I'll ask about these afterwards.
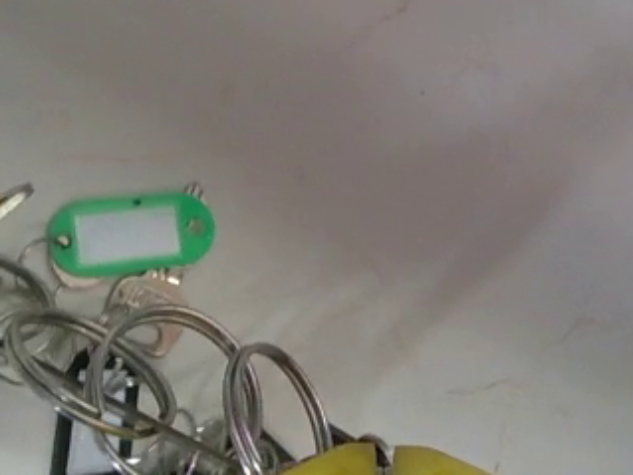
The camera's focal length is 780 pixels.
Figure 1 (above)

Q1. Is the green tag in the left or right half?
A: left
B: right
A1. A

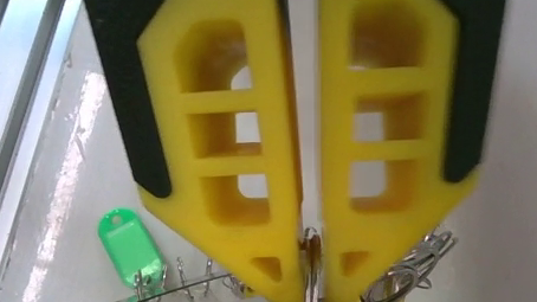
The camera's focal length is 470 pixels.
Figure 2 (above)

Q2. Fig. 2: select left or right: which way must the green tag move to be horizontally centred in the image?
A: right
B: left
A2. A

